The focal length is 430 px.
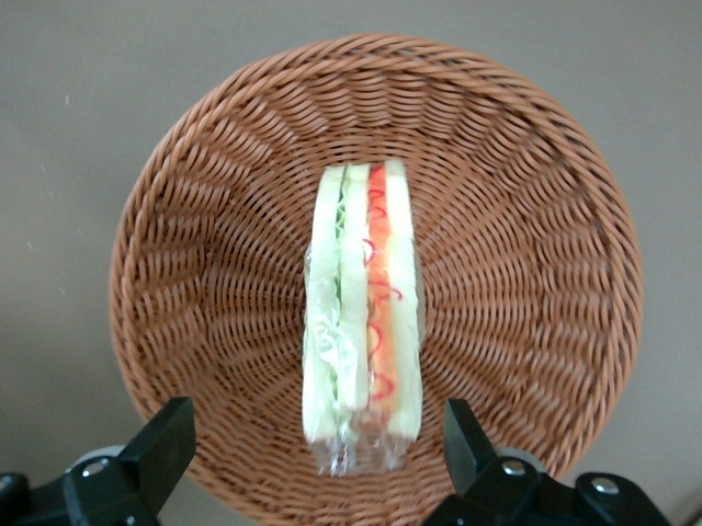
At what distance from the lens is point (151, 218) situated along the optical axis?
23.1cm

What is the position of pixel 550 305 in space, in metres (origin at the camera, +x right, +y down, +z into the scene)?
(0.125, 0.023, 0.271)

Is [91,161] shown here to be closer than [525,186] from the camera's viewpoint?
No

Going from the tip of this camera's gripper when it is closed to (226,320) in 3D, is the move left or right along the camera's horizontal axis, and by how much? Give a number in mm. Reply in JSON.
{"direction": "left", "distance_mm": 72}

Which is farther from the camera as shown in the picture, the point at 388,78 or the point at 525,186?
the point at 525,186

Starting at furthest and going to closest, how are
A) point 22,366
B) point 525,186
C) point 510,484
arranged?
point 22,366
point 525,186
point 510,484

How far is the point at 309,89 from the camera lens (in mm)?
225

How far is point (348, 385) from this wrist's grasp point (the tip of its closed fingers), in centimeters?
1.2

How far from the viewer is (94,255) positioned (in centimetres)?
28.7

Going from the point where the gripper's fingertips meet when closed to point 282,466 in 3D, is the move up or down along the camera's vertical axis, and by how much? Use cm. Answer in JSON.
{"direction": "down", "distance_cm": 7.8}

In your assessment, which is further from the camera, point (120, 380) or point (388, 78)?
point (120, 380)

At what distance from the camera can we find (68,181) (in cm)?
27.9

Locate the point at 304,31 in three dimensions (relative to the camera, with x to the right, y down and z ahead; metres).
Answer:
(-0.031, -0.147, 0.262)

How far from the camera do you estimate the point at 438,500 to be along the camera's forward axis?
0.268 metres

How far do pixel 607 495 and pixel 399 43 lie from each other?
0.201 metres

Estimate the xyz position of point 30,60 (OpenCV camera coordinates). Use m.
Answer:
(-0.203, -0.130, 0.266)

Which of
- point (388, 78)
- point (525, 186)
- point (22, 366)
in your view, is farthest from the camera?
point (22, 366)

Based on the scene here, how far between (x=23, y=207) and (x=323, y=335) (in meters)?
0.243

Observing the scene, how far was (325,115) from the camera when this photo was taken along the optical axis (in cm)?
24.6

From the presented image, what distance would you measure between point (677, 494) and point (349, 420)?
303 millimetres

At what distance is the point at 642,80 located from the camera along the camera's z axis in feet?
0.867

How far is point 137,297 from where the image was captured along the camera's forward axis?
24.1cm

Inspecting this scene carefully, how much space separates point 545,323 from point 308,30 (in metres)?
0.238

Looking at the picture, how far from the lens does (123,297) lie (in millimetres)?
233

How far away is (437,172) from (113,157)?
0.209m

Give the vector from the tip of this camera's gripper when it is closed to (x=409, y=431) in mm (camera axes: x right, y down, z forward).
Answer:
(34, 12, 5)

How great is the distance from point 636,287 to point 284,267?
202 millimetres
